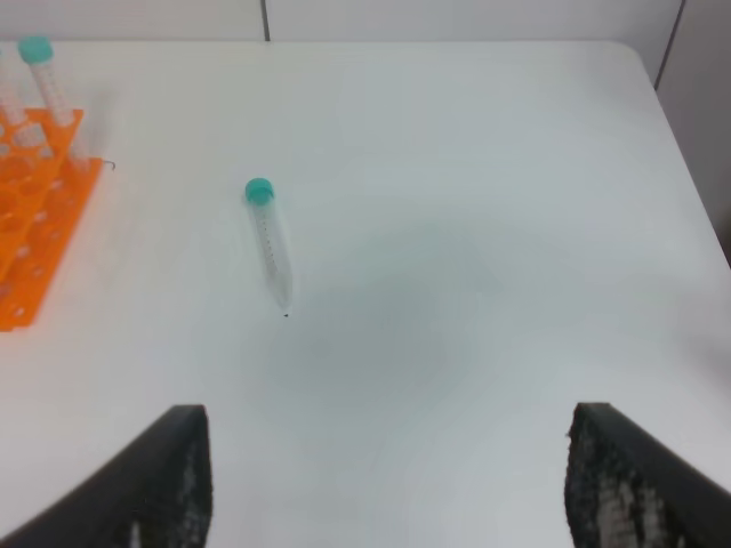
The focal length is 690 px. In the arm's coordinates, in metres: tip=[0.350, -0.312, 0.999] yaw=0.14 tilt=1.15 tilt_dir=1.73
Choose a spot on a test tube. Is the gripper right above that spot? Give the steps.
Test tube: pixel (259, 193)
Spot straight below the gripper: below the picture
Offset right in the picture ≈ -0.081 m
Offset up in the picture ≈ 0.362 m
Picture right, in the arm's axes = (cos(yaw), sin(yaw)) = (cos(0.14), sin(0.14)) = (0.990, 0.140)
Picture up, in the arm's axes = (-sin(yaw), cos(yaw)) = (-0.140, 0.990)
Move = offset right × picture right + offset up × picture up = -0.081 × (0.990, 0.140) + 0.362 × (-0.140, 0.990) = (-0.131, 0.347) m
Goal = tip + move = (0.350, -0.312) + (-0.131, 0.347) = (0.219, 0.035) m
Distance to move = √((-0.131)² + 0.347²) = 0.371 m
Lined up (within 0.02 m)? 0.371 ≥ 0.02, so no
